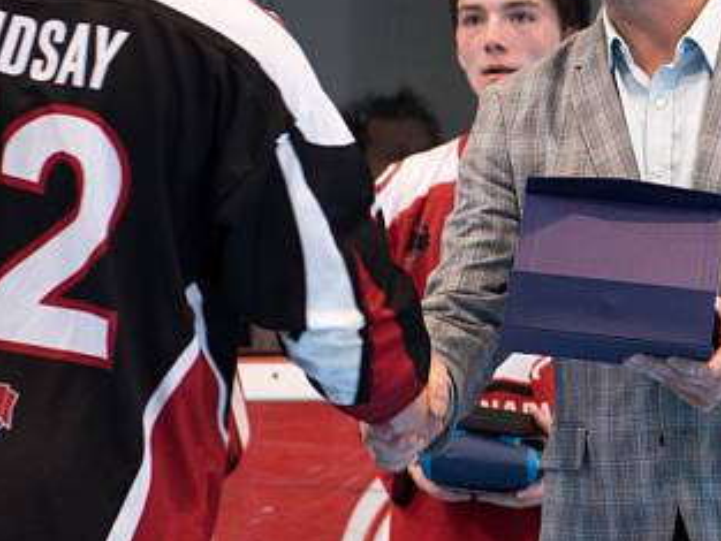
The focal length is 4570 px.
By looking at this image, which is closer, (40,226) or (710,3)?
(40,226)

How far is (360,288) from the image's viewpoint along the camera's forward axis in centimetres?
472

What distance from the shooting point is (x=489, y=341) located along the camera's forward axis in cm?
581

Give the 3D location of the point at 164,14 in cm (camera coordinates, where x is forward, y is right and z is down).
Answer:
(460, -20, -26)

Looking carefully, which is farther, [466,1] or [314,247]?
[466,1]

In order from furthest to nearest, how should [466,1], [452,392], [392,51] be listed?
1. [392,51]
2. [466,1]
3. [452,392]

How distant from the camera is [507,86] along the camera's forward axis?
6022 mm

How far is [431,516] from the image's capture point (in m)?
7.75

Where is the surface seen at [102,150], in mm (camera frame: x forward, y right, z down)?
(4476, -253, -117)

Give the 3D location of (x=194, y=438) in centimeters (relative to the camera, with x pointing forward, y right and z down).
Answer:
(461, -17, 17)

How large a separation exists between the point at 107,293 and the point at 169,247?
0.31 ft

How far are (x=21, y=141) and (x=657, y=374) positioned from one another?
0.94 m

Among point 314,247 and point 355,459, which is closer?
point 314,247

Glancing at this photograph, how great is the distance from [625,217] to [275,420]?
15.7 feet

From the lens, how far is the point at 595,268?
4.90 meters

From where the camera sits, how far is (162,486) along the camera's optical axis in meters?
4.55

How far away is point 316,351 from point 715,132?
3.01 feet

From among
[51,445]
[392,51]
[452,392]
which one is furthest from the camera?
[392,51]

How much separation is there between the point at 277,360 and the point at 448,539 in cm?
218

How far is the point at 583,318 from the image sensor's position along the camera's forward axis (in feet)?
16.1

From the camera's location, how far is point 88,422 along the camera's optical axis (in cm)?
446

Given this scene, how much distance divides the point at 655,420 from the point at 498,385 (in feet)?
7.33

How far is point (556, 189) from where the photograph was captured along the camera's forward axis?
4965mm
